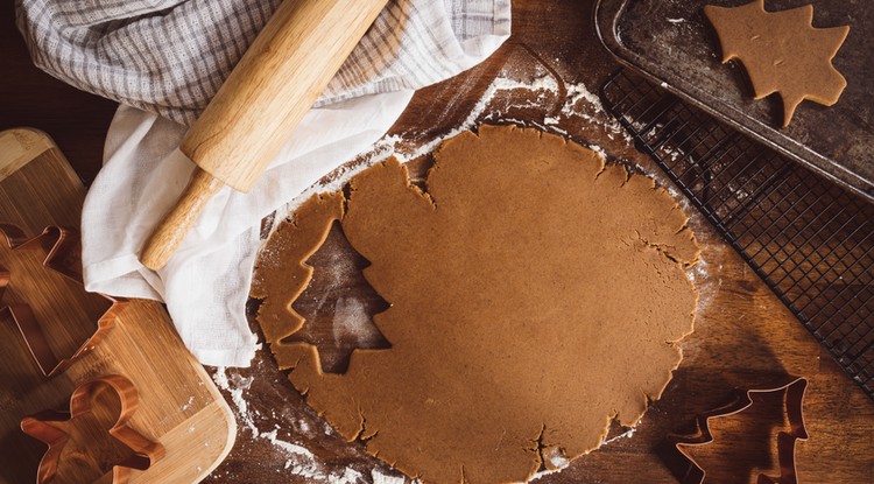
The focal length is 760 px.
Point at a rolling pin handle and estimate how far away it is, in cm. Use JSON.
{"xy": [180, 221], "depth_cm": 46.5}
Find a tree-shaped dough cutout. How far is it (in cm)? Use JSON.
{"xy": [338, 304], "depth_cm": 57.4}
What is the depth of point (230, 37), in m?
0.494
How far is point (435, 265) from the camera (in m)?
0.558
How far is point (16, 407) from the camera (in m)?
0.547
